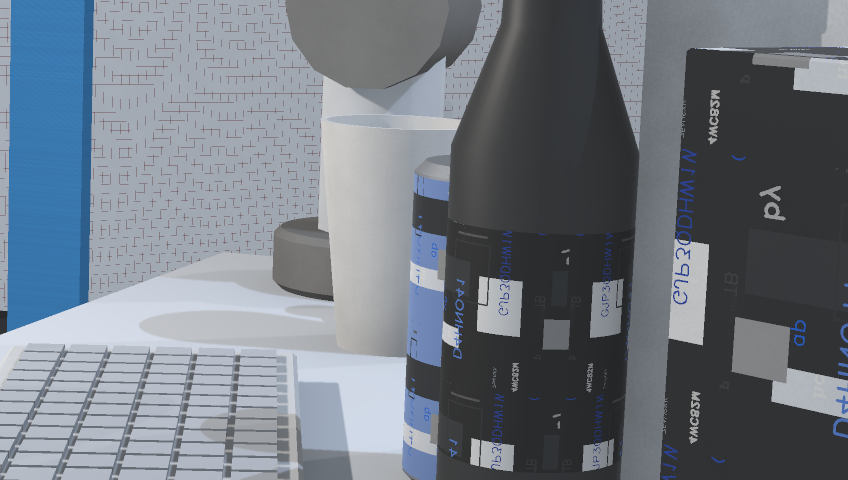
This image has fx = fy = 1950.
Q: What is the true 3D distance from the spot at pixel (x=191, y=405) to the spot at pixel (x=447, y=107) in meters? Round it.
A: 3.88 m
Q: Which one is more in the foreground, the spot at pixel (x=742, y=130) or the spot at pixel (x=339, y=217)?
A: the spot at pixel (x=742, y=130)
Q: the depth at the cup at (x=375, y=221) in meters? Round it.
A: 0.95 m
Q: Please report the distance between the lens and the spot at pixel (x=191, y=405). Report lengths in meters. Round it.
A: 0.77 m
